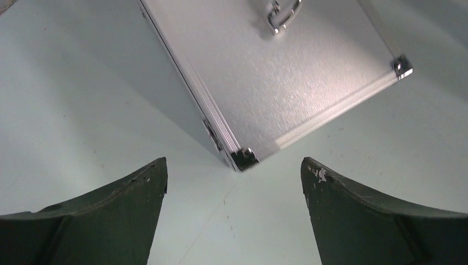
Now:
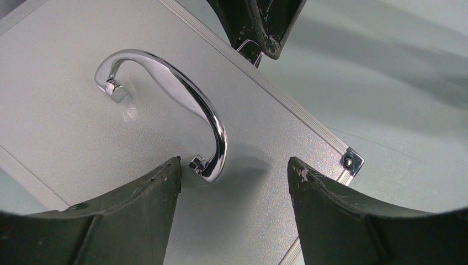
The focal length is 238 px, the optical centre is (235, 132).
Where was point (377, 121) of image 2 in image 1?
[429, 76]
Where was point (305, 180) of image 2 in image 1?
on the gripper
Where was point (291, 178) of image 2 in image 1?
on the gripper
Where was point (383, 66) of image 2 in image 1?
[457, 29]
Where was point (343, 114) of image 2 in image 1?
hidden
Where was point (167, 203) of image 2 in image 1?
on the gripper
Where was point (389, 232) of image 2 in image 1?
on the gripper
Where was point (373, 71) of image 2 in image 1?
[444, 30]
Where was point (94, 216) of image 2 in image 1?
on the gripper
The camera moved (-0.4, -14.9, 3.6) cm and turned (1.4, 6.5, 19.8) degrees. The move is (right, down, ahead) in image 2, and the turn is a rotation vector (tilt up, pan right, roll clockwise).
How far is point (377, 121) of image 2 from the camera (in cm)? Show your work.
In image 1: (429, 76)
Lens distortion: small
Corrected for the turn = (429, 76) rotated by (-1.4, -6.5, -19.8) degrees = (361, 33)
Parallax in y = 33 - 121 = -88 px
Pixels from centre = 33 - 132 = -99 px
Depth = (focal length × move down - pixels from centre × move ahead) / parallax = (238 × (-14.9) - (-99) × 3.6) / (-88) = (-3546.2 - (-356.4)) / (-88) = -3189.8 / (-88) = 36.2 cm
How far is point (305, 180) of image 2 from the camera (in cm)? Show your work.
In image 1: it moves with the camera, so can't triangulate
Depth ≈ 11.0 cm
